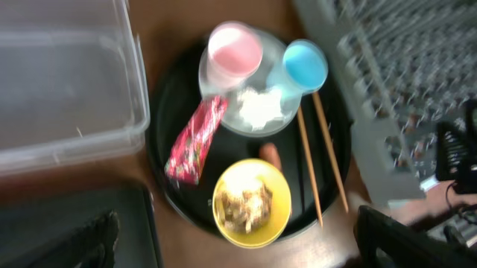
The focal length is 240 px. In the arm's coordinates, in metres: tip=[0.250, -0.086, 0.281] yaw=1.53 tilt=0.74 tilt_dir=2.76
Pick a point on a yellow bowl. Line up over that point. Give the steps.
Yellow bowl: at (249, 168)
Where the gripper would land: (181, 198)
Gap right in the picture ≈ 0.097 m
Gap up in the picture ≈ 0.045 m
Picture right, in the arm's axes = (cos(yaw), sin(yaw)) = (cos(1.53), sin(1.53)) = (0.041, 0.999)
Picture up, in the arm's axes = (-sin(yaw), cos(yaw)) = (-0.999, 0.041)
Move = gap right * picture right + gap up * picture up = 0.097 * (0.041, 0.999) + 0.045 * (-0.999, 0.041) = (-0.041, 0.099) m
Target = tip + move = (0.250, -0.086) + (-0.041, 0.099) = (0.209, 0.013) m
Length of the move = sqrt((-0.041)^2 + 0.099^2) = 0.107 m
Lined up before moving (within 0.02 m)? 0.107 >= 0.02, so no
